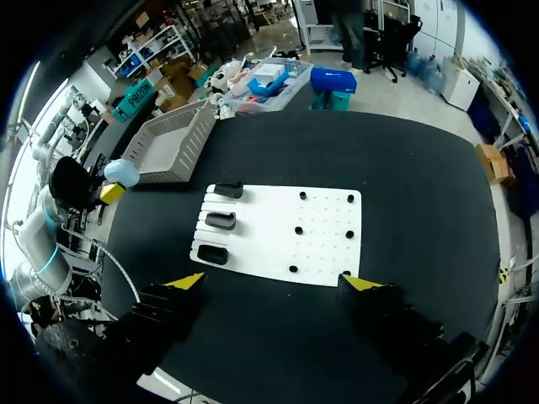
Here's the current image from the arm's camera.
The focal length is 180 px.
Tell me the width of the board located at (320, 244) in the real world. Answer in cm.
16.0 cm
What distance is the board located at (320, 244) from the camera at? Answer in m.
0.266 m
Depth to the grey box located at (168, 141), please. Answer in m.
0.499 m
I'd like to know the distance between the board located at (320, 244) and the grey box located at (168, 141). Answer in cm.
56.9 cm
